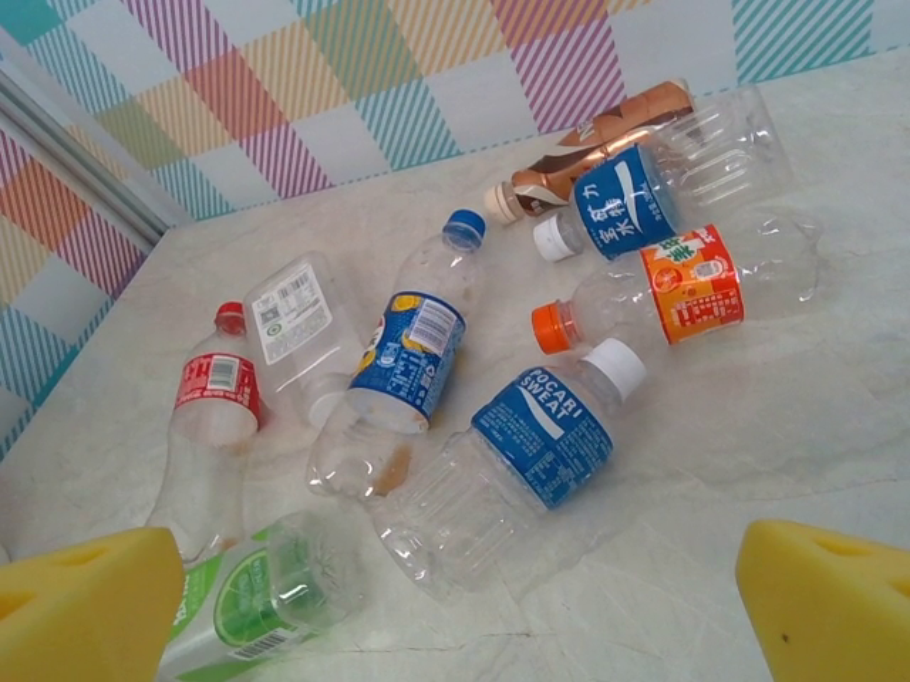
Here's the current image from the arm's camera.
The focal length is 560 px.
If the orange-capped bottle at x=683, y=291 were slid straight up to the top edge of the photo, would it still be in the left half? no
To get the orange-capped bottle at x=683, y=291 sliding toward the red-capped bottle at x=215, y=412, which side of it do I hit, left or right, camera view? right
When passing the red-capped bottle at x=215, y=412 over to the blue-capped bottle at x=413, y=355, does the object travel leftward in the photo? no
